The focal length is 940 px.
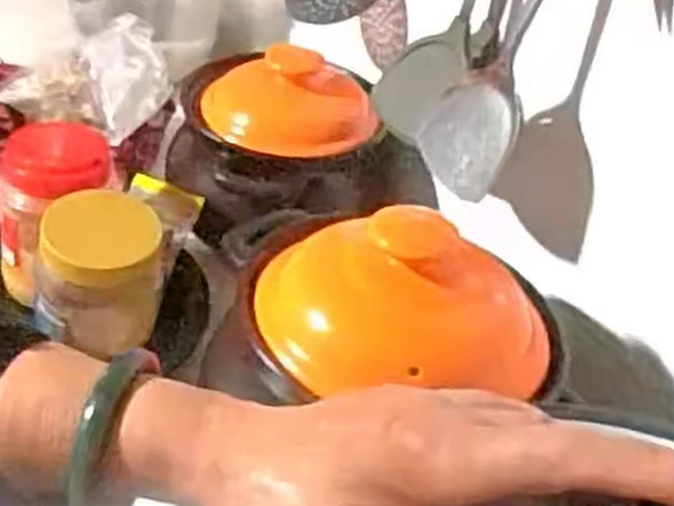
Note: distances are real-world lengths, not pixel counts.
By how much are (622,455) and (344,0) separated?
69.7cm

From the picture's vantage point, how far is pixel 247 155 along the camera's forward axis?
0.854m

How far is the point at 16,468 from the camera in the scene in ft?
1.083

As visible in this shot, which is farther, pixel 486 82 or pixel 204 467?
pixel 486 82

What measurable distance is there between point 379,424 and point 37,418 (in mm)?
122

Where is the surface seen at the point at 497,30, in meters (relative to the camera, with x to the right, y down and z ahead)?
(0.128, -0.183, 0.787)

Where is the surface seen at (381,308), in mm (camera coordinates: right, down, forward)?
(27, 35, 620)

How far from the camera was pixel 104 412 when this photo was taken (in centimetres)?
33.3

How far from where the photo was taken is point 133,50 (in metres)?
0.993

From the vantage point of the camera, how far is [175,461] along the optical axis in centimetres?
31.6

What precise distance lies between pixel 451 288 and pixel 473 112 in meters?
0.188

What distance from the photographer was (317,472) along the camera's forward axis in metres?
0.298

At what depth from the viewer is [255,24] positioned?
1.284 m

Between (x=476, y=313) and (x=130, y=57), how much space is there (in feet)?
1.800

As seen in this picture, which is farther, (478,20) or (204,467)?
(478,20)

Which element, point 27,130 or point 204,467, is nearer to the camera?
point 204,467

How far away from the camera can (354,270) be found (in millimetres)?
621

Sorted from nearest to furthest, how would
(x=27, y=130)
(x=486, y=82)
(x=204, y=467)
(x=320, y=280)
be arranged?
(x=204, y=467) < (x=320, y=280) < (x=486, y=82) < (x=27, y=130)

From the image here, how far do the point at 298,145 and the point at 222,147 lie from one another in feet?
0.227

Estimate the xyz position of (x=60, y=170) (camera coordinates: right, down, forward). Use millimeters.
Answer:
(-232, -69, 764)

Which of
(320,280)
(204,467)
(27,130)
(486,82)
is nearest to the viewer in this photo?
(204,467)

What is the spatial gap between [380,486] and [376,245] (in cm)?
33.1

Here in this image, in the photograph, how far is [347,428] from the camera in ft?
1.031
